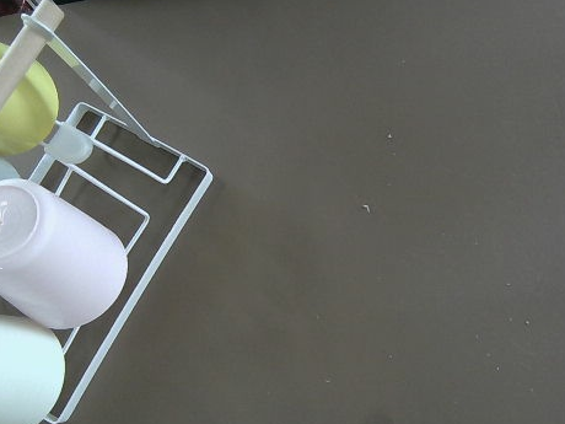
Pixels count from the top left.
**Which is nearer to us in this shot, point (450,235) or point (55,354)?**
Point (55,354).

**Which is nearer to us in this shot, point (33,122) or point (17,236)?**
Point (17,236).

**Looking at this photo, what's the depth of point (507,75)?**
470mm.

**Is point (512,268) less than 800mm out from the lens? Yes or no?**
Yes.

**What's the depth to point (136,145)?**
491mm.

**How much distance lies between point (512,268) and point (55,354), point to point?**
328mm.

